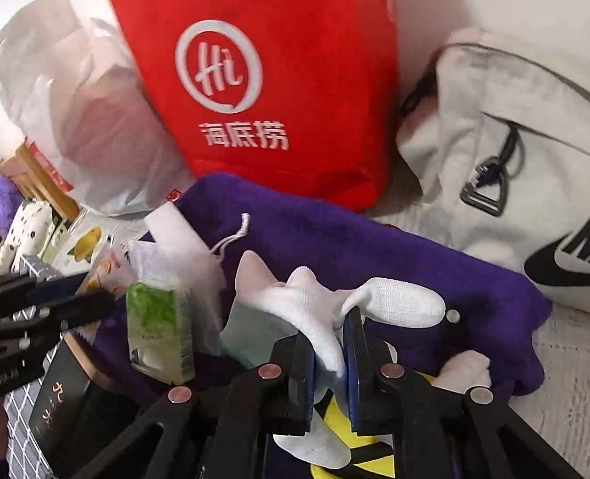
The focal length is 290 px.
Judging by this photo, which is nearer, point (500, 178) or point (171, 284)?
point (500, 178)

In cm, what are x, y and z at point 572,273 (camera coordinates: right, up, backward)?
(19.2, -2.4, -13.1)

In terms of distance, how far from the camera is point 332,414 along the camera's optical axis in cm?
15.3

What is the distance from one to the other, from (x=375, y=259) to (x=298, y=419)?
0.174 m

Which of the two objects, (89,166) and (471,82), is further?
(89,166)

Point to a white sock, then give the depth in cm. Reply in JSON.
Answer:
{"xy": [323, 306], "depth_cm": 11.3}

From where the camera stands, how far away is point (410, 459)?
0.042 metres

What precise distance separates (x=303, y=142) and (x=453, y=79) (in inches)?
4.86

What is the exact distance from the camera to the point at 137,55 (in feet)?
0.685

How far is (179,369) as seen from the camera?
7.34 inches

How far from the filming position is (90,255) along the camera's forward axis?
0.336 m

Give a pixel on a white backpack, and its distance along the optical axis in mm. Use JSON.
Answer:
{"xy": [558, 184], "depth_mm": 122}

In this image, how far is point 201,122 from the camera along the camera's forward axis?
250mm

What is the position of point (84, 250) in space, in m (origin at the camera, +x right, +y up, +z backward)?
(-0.314, -0.015, -0.347)

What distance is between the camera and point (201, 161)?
0.992 ft

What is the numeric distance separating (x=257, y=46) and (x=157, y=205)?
0.812 ft

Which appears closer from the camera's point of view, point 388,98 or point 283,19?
point 283,19

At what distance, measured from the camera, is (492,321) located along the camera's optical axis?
160 mm

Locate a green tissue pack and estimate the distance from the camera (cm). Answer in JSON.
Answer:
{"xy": [161, 325], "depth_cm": 18.9}

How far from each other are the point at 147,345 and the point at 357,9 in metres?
0.268
